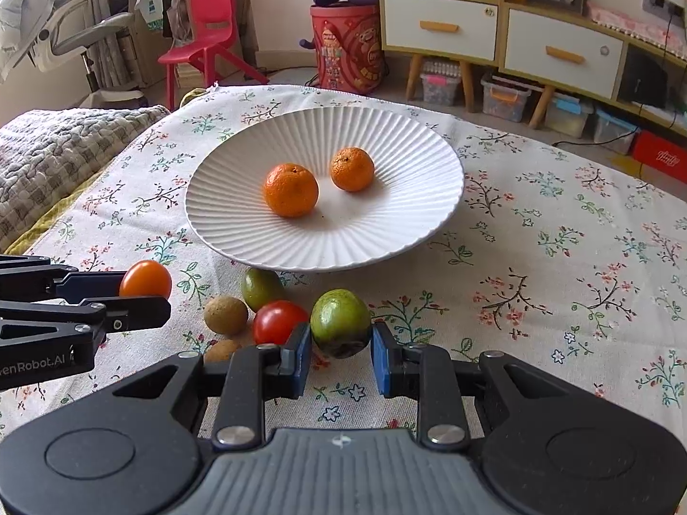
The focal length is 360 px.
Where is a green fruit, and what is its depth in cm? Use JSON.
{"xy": [338, 314], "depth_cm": 13.7}
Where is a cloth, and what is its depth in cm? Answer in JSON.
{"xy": [562, 262], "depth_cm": 23.6}
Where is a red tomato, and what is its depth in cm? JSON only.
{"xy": [147, 278], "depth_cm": 17.9}
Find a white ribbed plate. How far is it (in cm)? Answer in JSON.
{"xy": [416, 191], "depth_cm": 26.1}
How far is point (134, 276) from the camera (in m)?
0.176
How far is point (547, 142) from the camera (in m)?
0.967
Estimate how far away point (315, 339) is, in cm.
14.0
